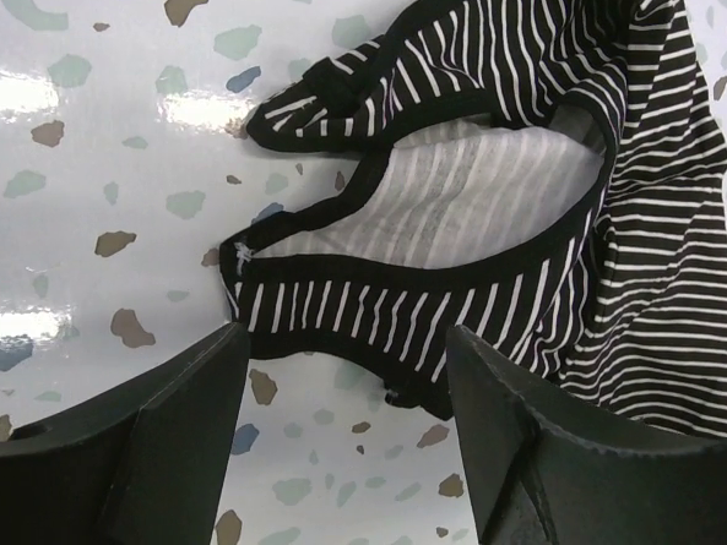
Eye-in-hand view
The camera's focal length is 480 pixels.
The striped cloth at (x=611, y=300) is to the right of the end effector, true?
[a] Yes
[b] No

a

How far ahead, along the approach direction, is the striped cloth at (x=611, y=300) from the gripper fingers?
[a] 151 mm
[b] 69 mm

b

